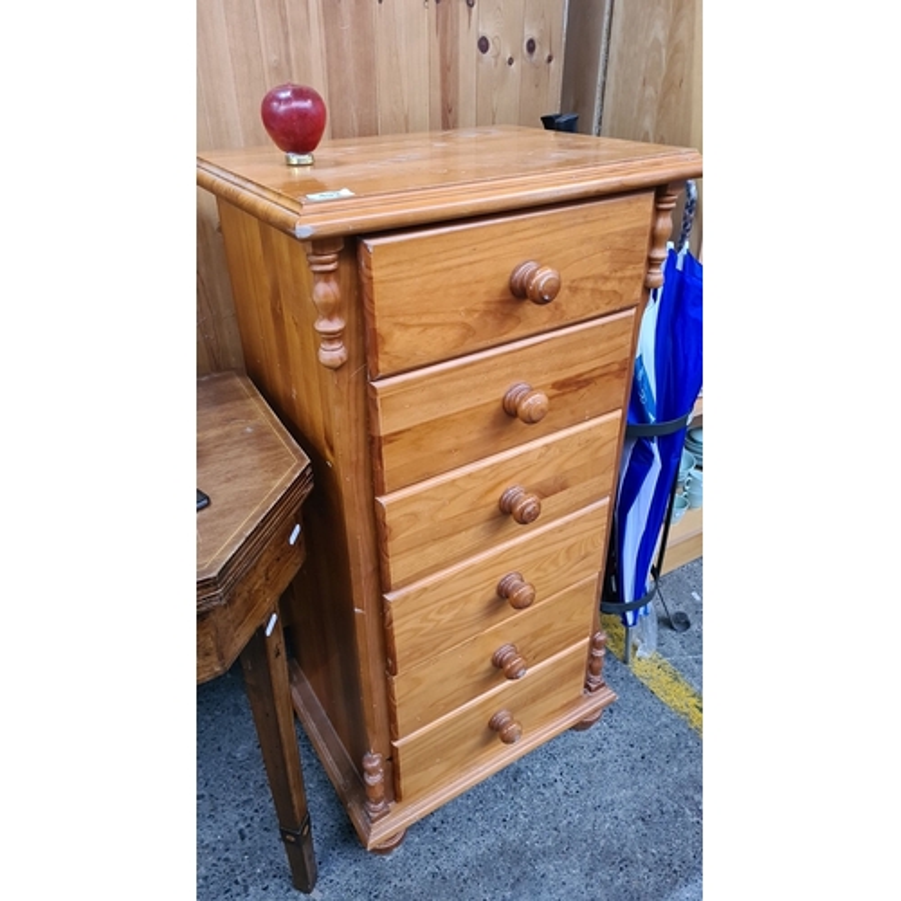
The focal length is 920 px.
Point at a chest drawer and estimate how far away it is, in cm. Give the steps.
Position in the image: (478, 273)
Edges: (366, 316), (647, 236)
Span in pixels = √((647 - 366)² + (316 - 236)²) = 292 px
Real span ≈ 35.5 cm
Distance from the camera = focal length · real span / span in pixels = 920 · 35.5 / 292 = 111.8 cm
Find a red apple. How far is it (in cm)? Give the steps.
Position in the image: (294, 119)
Edges: (283, 85), (307, 163)
Span in pixels = √((307 - 283)² + (163 - 85)²) = 82 px
Real span ≈ 10.0 cm
Distance from the camera = focal length · real span / span in pixels = 920 · 10.0 / 82 = 112.2 cm
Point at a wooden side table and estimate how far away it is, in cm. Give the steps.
Position in the image: (251, 579)
Edges: (229, 373), (294, 885)
Span in pixels = √((294 - 229)² + (885 - 373)²) = 516 px
Real span ≈ 67.0 cm
Distance from the camera = focal length · real span / span in pixels = 920 · 67.0 / 516 = 119.5 cm
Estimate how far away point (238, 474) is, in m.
1.194
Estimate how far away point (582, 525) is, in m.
1.456
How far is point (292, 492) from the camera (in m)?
1.179
